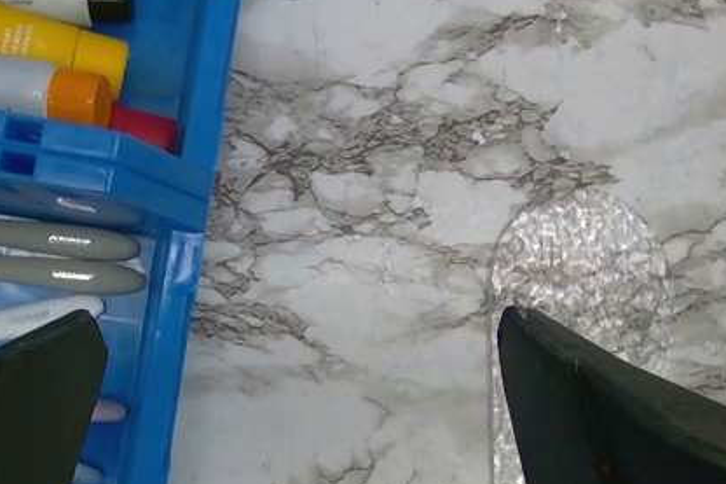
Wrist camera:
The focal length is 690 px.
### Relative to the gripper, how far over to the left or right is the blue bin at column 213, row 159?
It comes to 0.043 m left.

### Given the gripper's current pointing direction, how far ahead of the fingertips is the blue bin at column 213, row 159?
Roughly 0.133 m.

